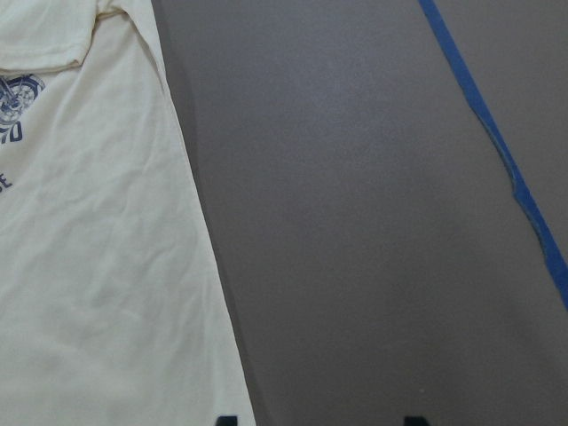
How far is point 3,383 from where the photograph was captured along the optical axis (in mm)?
235

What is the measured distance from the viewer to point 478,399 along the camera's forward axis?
20.2cm

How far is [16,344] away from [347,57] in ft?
0.920

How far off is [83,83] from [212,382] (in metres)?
0.237

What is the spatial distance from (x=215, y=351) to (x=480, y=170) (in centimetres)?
18.7

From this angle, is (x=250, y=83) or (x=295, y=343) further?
(x=250, y=83)

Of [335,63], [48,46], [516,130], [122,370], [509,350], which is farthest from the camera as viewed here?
[48,46]

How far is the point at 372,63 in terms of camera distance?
28.5cm

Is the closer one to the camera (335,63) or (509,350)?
(509,350)

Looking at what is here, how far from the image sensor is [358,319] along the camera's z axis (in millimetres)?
224

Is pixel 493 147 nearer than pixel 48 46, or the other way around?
pixel 493 147

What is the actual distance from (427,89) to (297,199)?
0.114 m

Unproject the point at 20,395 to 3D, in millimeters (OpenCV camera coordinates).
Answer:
(-151, 105, 232)

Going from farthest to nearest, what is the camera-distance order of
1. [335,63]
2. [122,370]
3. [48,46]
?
[48,46] → [335,63] → [122,370]

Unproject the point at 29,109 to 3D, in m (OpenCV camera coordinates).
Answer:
(-0.189, -0.076, 0.303)

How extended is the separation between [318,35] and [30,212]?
0.234 metres

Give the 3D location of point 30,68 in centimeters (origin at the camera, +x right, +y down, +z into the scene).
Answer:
(-20.1, -11.3, 32.3)

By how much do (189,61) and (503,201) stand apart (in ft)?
0.775

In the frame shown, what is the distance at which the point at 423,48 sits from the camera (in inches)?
11.17

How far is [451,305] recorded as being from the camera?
22.0 cm

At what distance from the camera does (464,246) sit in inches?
9.07

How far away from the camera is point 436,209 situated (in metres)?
0.240

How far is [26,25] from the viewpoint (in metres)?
0.336
